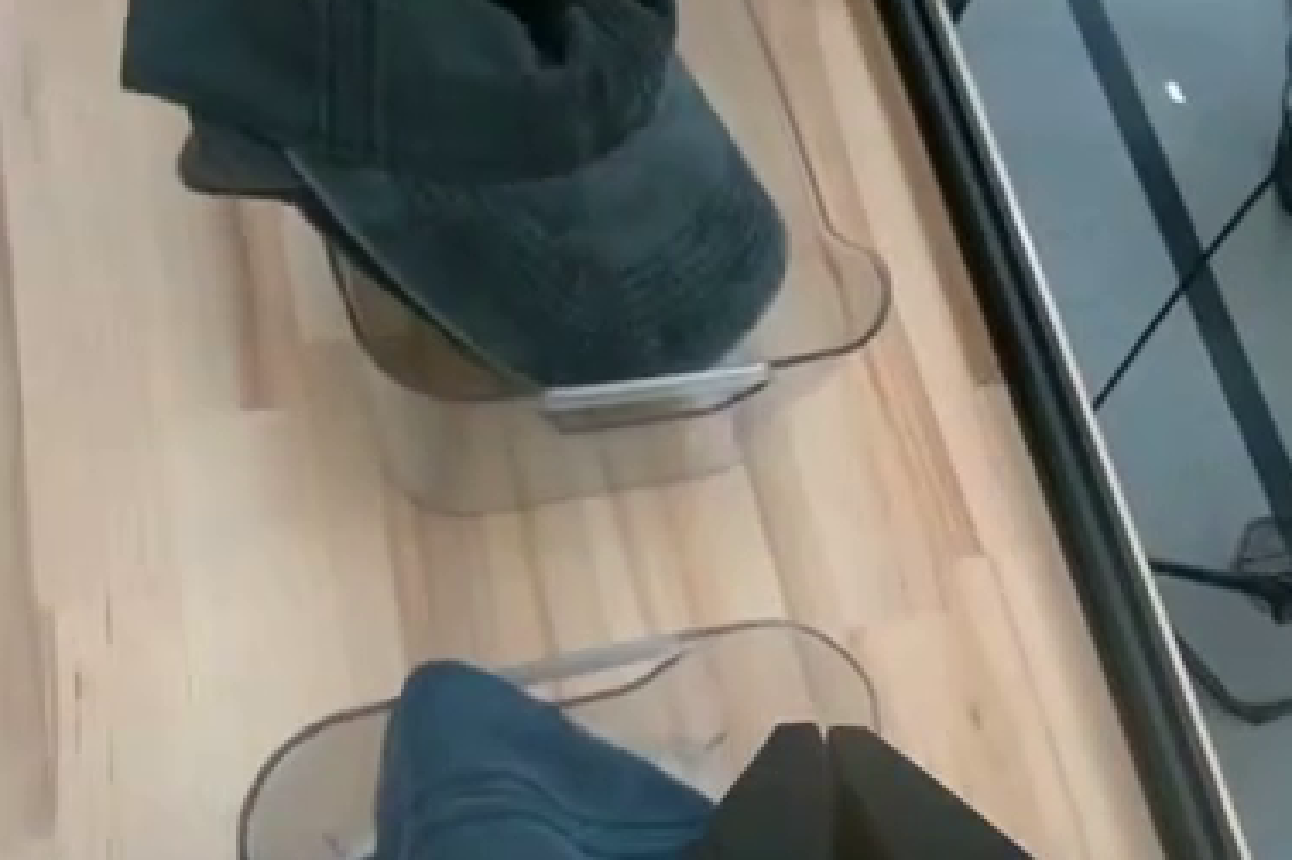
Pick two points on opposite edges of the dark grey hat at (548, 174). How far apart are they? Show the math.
True span ≈ 17.0 cm
Edge pixels: (183, 174), (752, 174)
Span in the image = 752 − 183 = 569 px
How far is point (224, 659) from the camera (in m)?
0.369
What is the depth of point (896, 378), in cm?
48.4
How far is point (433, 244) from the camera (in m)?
0.306
